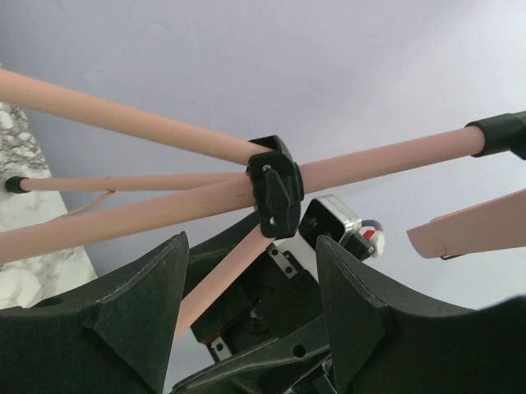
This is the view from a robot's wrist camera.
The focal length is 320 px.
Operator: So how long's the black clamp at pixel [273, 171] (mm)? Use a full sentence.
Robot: The actual length of the black clamp at pixel [273, 171] is close to 57mm.
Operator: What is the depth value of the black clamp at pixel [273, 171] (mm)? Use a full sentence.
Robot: The black clamp at pixel [273, 171] has a depth from the camera of 170mm.
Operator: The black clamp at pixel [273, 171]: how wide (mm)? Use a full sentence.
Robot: To fit around the black clamp at pixel [273, 171], the fingers should spread 29mm.
